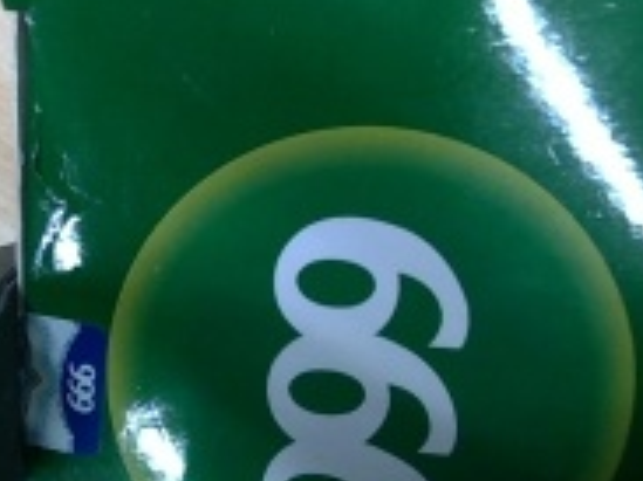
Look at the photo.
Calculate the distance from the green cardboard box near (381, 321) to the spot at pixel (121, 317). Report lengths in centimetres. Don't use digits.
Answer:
Three centimetres.
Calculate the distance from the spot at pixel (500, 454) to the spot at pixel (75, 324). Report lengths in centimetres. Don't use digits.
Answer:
Five centimetres.
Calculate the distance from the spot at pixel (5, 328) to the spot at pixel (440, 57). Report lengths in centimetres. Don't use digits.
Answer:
Five centimetres.
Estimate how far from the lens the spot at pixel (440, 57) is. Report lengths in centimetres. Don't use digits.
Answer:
Seven centimetres.
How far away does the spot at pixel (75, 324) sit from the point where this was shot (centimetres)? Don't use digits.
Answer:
Eight centimetres.
